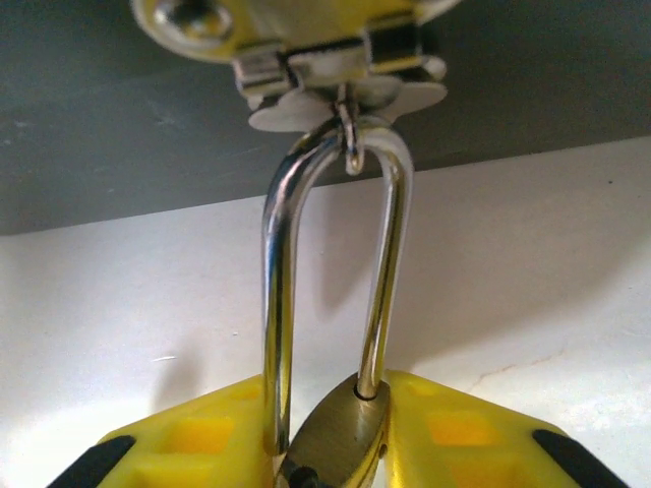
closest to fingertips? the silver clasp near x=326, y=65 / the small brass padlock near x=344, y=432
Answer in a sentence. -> Measured against the silver clasp near x=326, y=65 and the small brass padlock near x=344, y=432, the gripper tips sit closer to the small brass padlock.
